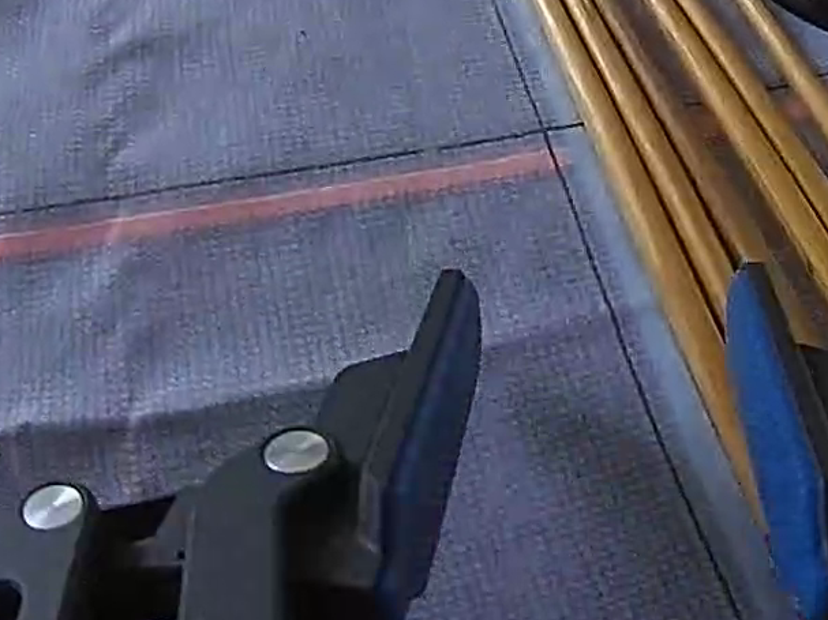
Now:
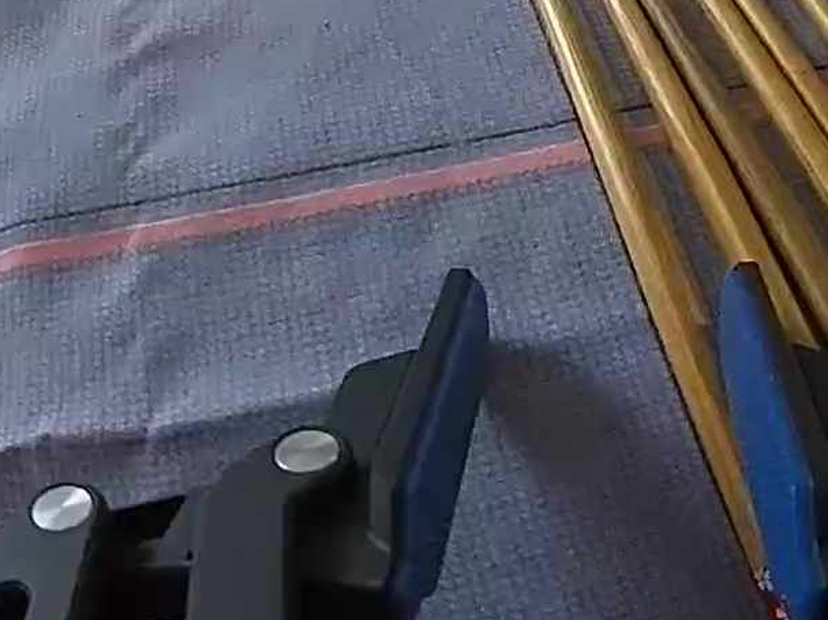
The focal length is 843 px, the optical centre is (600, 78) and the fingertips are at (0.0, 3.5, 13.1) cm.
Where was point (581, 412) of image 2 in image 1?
[548, 406]
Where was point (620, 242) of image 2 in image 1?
[584, 248]
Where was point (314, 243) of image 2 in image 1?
[291, 240]
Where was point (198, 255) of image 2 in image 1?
[178, 249]
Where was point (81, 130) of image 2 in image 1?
[59, 123]
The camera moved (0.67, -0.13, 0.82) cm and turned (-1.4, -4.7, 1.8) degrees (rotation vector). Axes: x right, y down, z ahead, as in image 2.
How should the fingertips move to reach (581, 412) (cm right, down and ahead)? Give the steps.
Match in image 1: (548, 406)
Lens distortion: noticeable, but triangulation still works here
Corrected for the turn = (548, 406) rotated by (1.4, 4.7, -1.8) degrees = (627, 382)
Shift in x = 627 - 581 = 46 px
Pixels from centre = 627 - 600 = 27 px
Depth = (focal length × move right - pixels from centre × move ahead) / shift = (843 × 0.67 - 27 × 0.82) / 46 = (564.81 - 22.14) / 46 = 542.67 / 46 = 11.8 cm
Right of the camera ≈ -0.3 cm
Down from the camera ≈ 5.0 cm
Offset = (right, down, depth) - fingertips = (-0.3, 5.0, 11.8) - (0.0, 3.5, 13.1) = (-0.3, 1.5, -1.3) cm
Between the fingers? maybe
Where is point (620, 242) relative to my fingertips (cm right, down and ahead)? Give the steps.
Match in image 1: (584, 248)
Lens distortion: small
Corrected for the turn = (584, 248) rotated by (1.4, 4.7, -1.8) degrees = (658, 226)
Shift in x = 658 - 620 = 38 px
Pixels from centre = 658 - 600 = 58 px
Depth = (focal length × move right - pixels from centre × move ahead) / shift = (843 × 0.67 - 58 × 0.82) / 38 = (564.81 - 47.56) / 38 = 517.25 / 38 = 13.6 cm
Right of the camera = (x - centre x) × depth / focal length = (620 - 600) × 13.6 / 843 = 0.3 cm
Down from the camera = (y - centre y) × depth / focal length = (242 - 78) × 13.6 / 843 = 2.6 cm
Offset = (right, down, depth) - fingertips = (0.3, 2.6, 13.6) - (0.0, 3.5, 13.1) = (0.3, -0.9, 0.5) cm
Between the fingers? maybe
